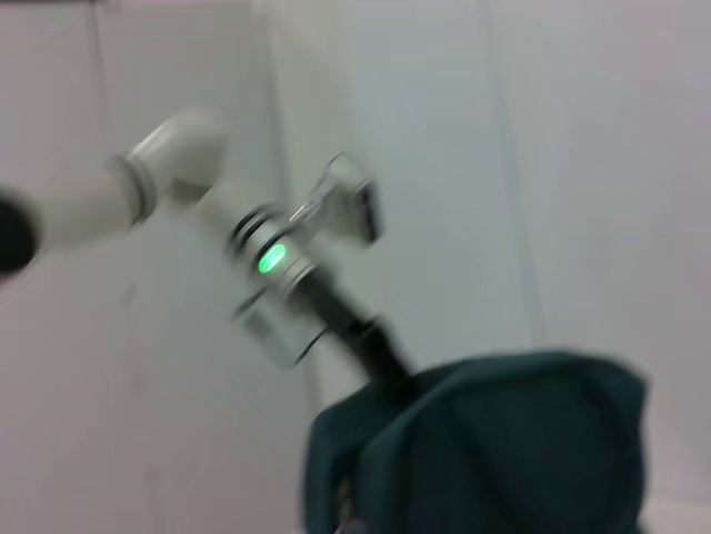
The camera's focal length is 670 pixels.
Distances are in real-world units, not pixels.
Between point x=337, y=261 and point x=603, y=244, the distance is 0.64 m.
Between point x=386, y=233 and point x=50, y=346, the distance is 0.76 m.
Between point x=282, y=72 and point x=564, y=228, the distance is 0.83 m.
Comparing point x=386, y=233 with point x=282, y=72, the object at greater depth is point x=282, y=72.
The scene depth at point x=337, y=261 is 1.27 m.
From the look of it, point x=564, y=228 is 0.74 m from the camera.
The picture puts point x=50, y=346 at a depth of 1.37 m.
